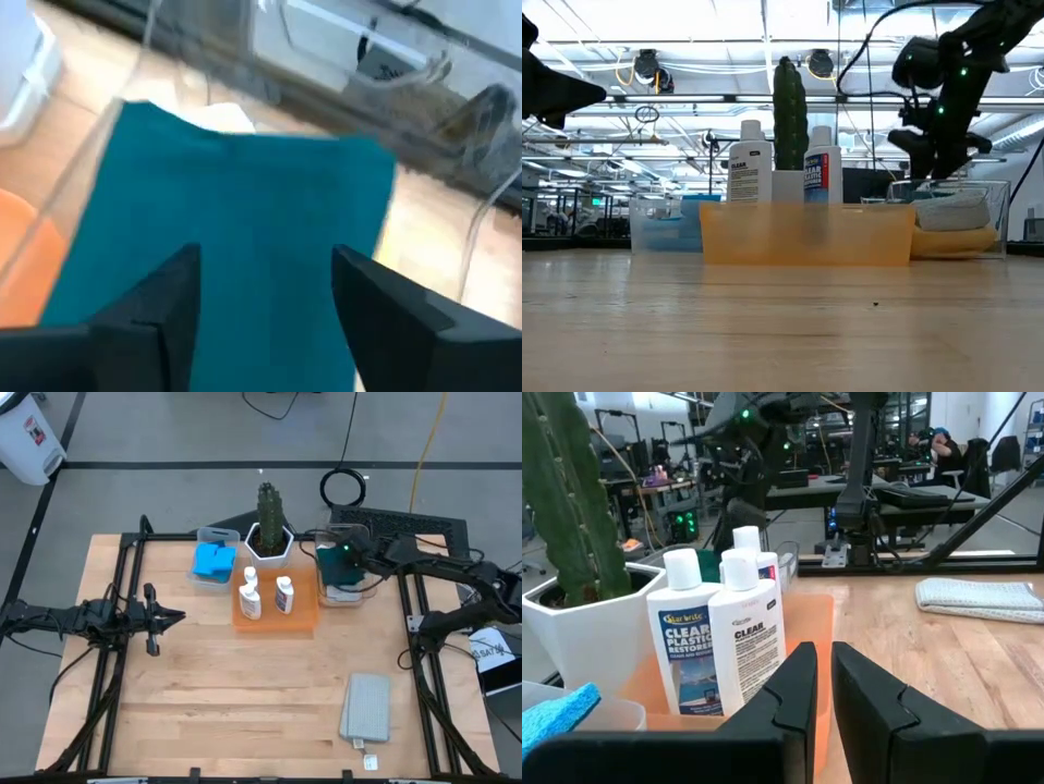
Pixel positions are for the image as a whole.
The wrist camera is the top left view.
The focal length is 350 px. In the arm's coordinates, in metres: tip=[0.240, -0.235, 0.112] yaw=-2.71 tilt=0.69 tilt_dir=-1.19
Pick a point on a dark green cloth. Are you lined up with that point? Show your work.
Dark green cloth: pixel (235, 240)
Where the gripper would land if lowered straight down: (253, 278)
Offset right in the image: about -0.008 m
Offset up in the image: about 0.019 m
Image right, in the arm's axes = (cos(yaw), sin(yaw)) = (cos(-2.71), sin(-2.71)) = (-0.908, -0.418)
Image up, in the arm's axes = (-sin(yaw), cos(yaw)) = (0.418, -0.908)
Move = offset right * image right + offset up * image up = -0.008 * (-0.908, -0.418) + 0.019 * (0.418, -0.908) = (0.015, -0.014) m
Goal = tip + move = (0.240, -0.235) + (0.015, -0.014) = (0.255, -0.249) m
Length of the move = sqrt(0.015^2 + (-0.014)^2) = 0.021 m
Lined up (within 0.02 m)? 0.021 >= 0.02, so no
